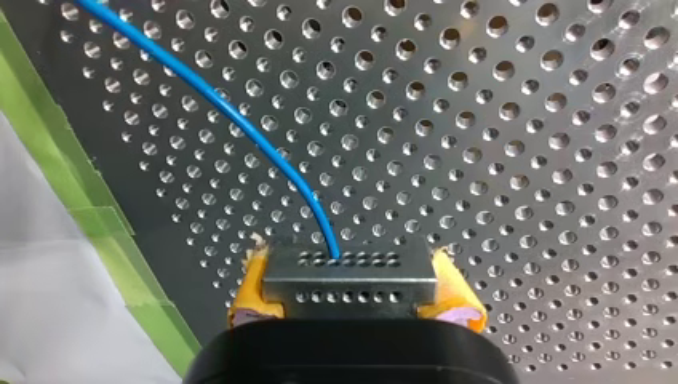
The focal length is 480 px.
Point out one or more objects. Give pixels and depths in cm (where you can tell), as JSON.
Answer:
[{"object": "blue cable", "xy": [237, 116]}, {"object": "grey metal connector", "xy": [347, 280], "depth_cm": 10.4}]

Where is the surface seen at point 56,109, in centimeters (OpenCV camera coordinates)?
(-16.7, -5.6, 28.4)

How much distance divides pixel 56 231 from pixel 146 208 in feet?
0.294

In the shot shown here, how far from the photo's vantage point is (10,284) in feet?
1.373

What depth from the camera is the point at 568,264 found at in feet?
0.903

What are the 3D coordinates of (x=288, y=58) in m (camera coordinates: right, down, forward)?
(-0.026, -0.072, 0.235)

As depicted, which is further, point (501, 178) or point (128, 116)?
point (128, 116)

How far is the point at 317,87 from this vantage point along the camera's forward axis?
0.241m

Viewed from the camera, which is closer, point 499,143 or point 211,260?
point 499,143

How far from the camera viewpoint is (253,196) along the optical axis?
29.1cm

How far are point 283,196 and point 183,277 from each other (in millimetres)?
118

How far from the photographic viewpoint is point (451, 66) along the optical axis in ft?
0.727

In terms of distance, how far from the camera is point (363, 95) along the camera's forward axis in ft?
0.783

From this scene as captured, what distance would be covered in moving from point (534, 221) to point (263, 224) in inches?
6.29

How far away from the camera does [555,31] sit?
204 millimetres

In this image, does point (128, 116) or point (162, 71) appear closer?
point (162, 71)

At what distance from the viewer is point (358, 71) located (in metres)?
0.232

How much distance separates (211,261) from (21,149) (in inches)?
5.51
